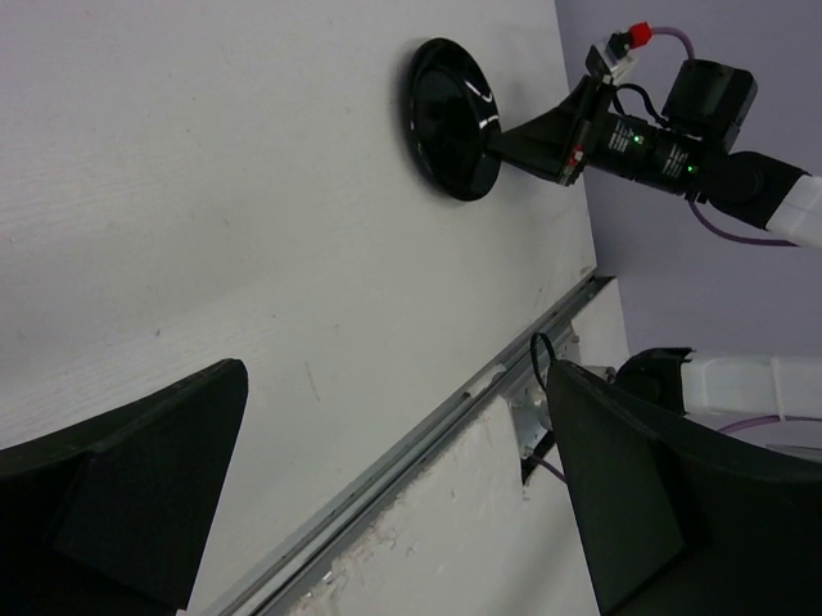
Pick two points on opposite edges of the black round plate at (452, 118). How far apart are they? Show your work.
Real size ≈ 14.5 cm
Opposite edges: (433, 40), (469, 201)
Apparent size = √((469 − 433)² + (201 − 40)²) = 165 px
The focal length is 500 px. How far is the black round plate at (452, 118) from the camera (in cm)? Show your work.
Distance from the camera = focal length × real size / apparent size = 500 × 14.5 / 165 = 43.9 cm
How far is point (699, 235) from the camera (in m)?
0.728
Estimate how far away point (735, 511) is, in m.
0.063
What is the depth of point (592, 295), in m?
0.747
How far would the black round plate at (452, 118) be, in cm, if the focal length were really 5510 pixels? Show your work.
Distance from the camera = focal length × real size / apparent size = 5510 × 14.5 / 165 = 484.2 cm
